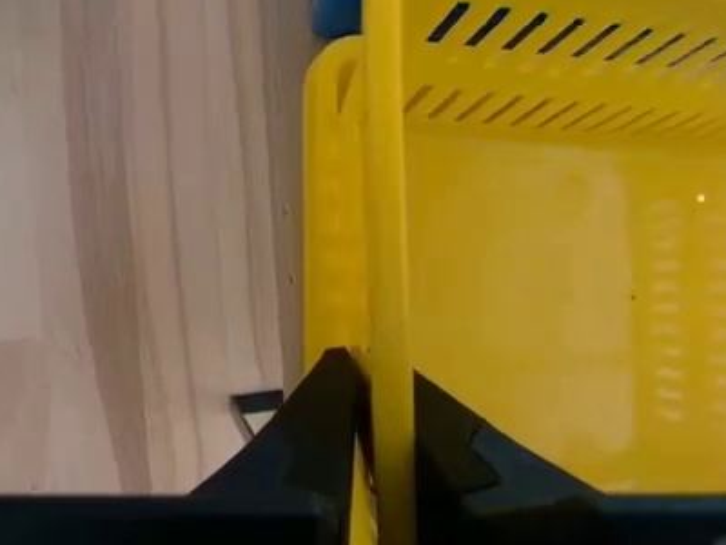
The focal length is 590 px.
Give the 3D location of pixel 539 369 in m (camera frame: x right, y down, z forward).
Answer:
(0.050, 0.028, 0.176)

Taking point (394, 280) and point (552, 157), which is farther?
point (552, 157)

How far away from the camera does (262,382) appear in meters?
0.33

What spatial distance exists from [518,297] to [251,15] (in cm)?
23.0

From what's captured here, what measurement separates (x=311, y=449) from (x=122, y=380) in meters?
0.26

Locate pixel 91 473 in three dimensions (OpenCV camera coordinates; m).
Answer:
(-0.141, 0.104, 0.295)

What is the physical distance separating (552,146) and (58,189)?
0.767ft

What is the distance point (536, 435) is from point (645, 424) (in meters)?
0.04

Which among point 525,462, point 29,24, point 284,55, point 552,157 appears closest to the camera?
point 525,462

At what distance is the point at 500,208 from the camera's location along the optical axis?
174 millimetres

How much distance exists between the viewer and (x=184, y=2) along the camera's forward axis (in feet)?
1.00

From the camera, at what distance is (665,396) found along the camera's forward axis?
0.19 m

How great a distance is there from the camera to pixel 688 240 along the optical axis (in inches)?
7.67

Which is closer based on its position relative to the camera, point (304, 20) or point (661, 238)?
point (661, 238)

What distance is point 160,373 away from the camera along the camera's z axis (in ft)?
1.00

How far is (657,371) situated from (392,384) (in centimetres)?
14.1

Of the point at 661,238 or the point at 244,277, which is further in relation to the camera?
the point at 244,277

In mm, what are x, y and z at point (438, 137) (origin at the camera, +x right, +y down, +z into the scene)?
(21, -38, 168)

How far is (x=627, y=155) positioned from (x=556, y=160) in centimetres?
2.5

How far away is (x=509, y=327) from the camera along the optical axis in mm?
173

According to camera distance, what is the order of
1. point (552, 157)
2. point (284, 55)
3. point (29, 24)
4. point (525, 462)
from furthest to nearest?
point (284, 55) → point (29, 24) → point (552, 157) → point (525, 462)

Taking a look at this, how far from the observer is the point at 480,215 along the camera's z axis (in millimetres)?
172

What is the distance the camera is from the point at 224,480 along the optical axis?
0.06 m
